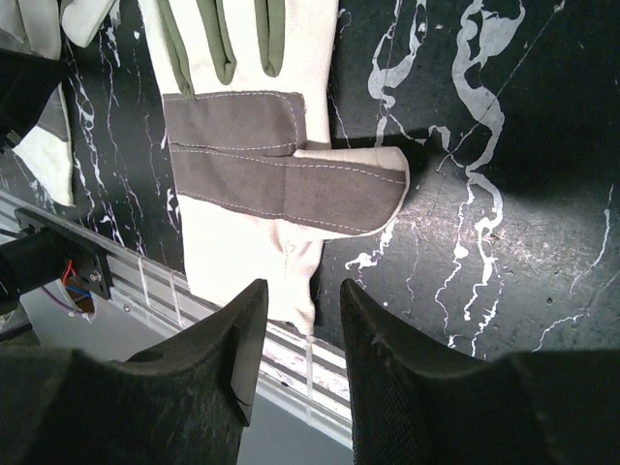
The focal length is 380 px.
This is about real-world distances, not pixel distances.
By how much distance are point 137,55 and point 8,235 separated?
425 millimetres

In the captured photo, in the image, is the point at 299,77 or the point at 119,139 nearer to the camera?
the point at 299,77

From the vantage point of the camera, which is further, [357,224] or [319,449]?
[319,449]

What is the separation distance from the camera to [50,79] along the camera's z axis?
0.301m

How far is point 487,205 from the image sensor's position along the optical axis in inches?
6.96

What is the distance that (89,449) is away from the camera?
0.113 ft

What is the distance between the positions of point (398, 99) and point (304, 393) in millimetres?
242

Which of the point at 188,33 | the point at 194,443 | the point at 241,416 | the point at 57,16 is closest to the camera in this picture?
the point at 194,443

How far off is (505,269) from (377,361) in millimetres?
138

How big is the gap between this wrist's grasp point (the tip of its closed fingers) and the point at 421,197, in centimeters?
8.3

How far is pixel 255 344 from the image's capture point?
0.368 ft

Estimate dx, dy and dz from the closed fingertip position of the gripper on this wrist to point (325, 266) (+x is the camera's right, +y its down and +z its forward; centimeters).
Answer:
(1.2, 0.0, 9.8)

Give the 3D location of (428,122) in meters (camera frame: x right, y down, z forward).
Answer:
(0.055, -0.053, 0.177)

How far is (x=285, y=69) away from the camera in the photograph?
0.199 meters

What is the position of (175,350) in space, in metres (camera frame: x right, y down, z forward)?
(-0.027, 0.023, 0.077)

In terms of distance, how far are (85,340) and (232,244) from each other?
1.447 ft

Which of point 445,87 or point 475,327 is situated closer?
point 445,87

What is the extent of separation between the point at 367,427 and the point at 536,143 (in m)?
0.136

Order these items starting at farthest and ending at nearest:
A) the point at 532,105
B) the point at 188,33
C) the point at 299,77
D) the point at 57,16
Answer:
the point at 57,16, the point at 188,33, the point at 299,77, the point at 532,105

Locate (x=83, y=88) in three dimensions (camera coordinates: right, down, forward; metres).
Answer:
(-0.196, -0.128, 0.324)

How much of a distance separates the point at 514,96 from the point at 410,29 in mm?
54

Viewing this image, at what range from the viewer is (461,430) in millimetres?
42

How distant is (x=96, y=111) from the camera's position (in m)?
0.327

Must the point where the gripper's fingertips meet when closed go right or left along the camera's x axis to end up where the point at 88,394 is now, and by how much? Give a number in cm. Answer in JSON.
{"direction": "left", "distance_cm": 1.8}

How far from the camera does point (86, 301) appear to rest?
503 mm

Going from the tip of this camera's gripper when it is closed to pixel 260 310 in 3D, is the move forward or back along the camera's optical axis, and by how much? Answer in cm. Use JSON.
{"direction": "back", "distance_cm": 2.9}

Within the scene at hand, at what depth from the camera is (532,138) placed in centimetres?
15.6
